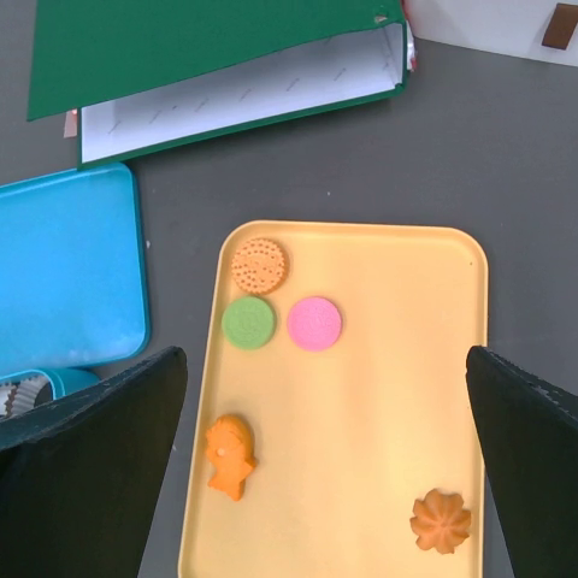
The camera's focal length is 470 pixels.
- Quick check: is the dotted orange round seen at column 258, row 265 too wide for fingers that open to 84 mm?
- No
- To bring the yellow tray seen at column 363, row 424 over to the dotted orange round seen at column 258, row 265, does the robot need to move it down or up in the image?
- Up
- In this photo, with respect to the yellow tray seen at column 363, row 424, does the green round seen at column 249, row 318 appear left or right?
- Left
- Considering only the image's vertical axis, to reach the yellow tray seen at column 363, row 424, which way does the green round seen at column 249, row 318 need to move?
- Down
